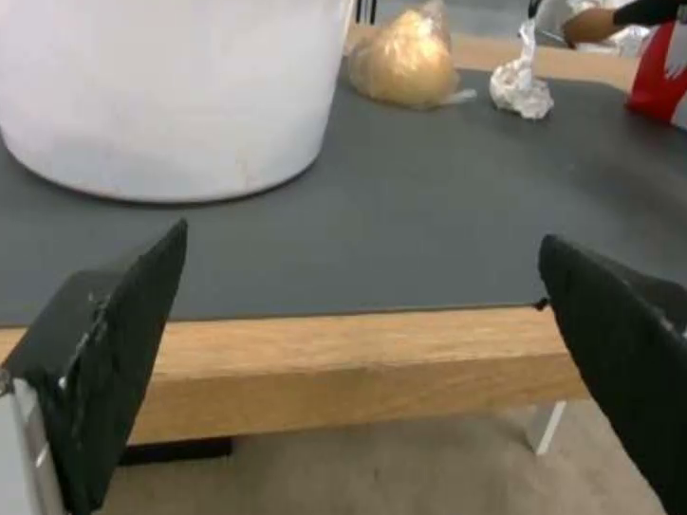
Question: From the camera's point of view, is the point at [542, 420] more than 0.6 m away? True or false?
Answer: true

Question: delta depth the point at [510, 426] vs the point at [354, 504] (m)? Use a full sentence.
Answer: The distance from the camera to the point at [510, 426] exceeds that to the point at [354, 504] by 0.260 m.

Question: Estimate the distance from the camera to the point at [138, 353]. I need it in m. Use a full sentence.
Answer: The point at [138, 353] appears at a camera distance of 0.097 m.

